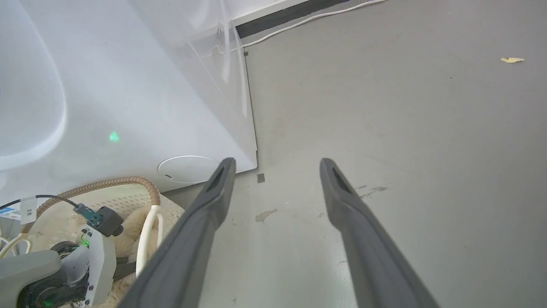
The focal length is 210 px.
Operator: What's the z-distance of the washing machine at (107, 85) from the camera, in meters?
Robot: Approximately 0.214 m.
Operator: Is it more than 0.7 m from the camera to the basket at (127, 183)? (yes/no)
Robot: no
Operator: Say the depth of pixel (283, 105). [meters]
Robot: It's about 0.537 m away.
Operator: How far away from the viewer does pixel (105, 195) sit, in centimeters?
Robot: I'd estimate 37.5 cm.
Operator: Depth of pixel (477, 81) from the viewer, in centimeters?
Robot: The camera is 42.4 cm from pixel (477, 81).
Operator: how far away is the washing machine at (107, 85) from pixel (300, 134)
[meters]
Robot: About 0.359 m apart.
